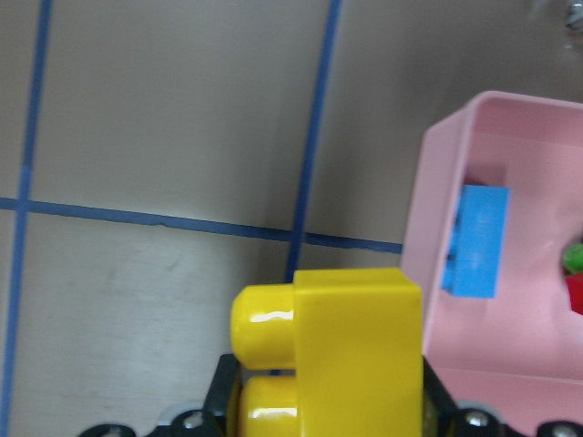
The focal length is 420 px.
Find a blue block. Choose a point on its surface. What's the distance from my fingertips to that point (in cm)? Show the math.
Where the fingertips would meet: at (326, 371), depth: about 16.0 cm
Blue block: at (472, 266), depth: about 36.3 cm
Ahead = object depth - fingertip depth = 36.3 - 16.0 = 20.3 cm
Right of the fingertips: about 14.1 cm
Down from the fingertips: about -1.8 cm
Straight-line distance = sqrt(ahead^2 + right^2 + down^2) = sqrt(20.3^2 + 14.1^2 + (-1.8)^2) = 24.8 cm
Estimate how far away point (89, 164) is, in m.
0.37
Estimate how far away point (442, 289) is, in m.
0.39
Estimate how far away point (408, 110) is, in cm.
37.7
